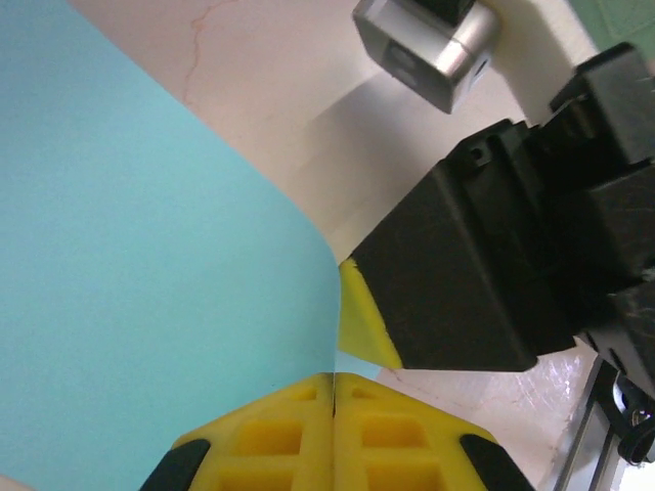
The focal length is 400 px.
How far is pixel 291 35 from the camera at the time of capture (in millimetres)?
160

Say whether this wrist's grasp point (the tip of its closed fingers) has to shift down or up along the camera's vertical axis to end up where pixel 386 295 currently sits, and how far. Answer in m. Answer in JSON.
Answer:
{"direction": "up", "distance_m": 0.021}

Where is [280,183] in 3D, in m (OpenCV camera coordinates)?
(-0.017, -0.023, 0.149)

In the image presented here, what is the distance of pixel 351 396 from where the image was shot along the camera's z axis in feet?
0.258

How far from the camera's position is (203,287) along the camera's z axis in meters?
0.129

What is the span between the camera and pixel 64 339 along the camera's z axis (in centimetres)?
10.7

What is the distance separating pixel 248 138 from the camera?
14.4 cm

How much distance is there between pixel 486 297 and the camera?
4.02 inches

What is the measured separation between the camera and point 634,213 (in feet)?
0.246

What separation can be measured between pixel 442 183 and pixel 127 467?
116 mm

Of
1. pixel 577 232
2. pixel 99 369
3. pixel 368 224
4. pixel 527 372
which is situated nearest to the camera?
pixel 577 232

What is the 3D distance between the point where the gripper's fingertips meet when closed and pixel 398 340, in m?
0.028

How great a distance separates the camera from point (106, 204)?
0.117 m

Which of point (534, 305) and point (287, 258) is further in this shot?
point (287, 258)

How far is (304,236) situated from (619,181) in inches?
3.94

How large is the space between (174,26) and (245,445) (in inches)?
5.23

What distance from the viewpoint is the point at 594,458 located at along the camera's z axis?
239 millimetres

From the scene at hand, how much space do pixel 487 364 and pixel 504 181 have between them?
0.048 meters

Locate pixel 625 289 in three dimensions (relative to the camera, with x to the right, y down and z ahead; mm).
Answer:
(58, 9, 78)

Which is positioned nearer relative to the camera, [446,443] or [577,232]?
[446,443]

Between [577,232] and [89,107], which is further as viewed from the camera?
[89,107]

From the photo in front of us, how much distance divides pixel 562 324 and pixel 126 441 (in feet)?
0.404

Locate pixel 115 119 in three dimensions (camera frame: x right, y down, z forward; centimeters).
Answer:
(-6.5, -3.8, 12.1)

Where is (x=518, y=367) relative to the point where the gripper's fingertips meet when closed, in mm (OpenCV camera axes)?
(47, -3, 9)

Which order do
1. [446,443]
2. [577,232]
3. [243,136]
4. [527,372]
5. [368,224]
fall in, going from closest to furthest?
[446,443] < [577,232] < [243,136] < [368,224] < [527,372]

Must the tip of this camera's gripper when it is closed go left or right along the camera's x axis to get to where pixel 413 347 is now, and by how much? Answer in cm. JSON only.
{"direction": "right", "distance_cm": 2.2}
